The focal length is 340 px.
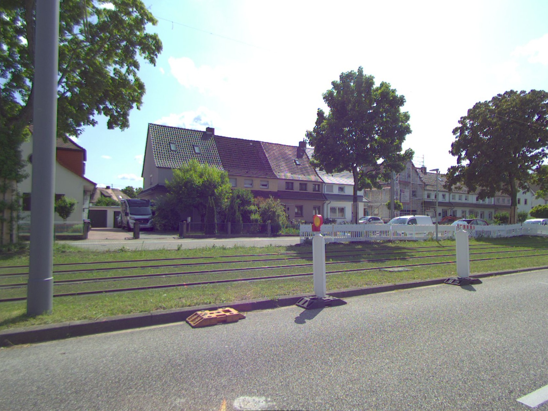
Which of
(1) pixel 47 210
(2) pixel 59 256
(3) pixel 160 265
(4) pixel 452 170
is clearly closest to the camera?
(1) pixel 47 210

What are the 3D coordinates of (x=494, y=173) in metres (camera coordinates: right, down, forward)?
(17.32, -2.45, 26.43)

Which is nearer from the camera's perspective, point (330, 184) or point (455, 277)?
point (455, 277)

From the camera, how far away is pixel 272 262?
1047 centimetres

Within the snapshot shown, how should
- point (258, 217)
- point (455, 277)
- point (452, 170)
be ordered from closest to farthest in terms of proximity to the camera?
point (455, 277) < point (258, 217) < point (452, 170)

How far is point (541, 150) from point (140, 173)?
1571 inches

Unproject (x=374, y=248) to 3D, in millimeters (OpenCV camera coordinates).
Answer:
(4490, 1849, 15093)

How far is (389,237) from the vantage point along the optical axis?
64.6 ft

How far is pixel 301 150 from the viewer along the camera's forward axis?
144 ft

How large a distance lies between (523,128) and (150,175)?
33380 mm

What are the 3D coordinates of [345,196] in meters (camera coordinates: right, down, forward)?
(8.83, -1.09, 41.86)

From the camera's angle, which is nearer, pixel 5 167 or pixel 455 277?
pixel 455 277

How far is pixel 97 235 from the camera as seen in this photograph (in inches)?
803

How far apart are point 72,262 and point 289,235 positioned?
16366mm

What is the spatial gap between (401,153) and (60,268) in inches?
740

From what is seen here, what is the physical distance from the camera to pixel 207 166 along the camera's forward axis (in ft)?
96.5

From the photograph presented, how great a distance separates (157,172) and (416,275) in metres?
27.9

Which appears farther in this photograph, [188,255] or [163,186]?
[163,186]

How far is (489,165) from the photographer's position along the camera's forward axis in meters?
26.0

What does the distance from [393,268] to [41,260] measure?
26.3ft

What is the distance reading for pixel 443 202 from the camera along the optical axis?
172 feet

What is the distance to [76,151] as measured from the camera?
26374 mm

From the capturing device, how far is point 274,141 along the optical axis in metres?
42.9
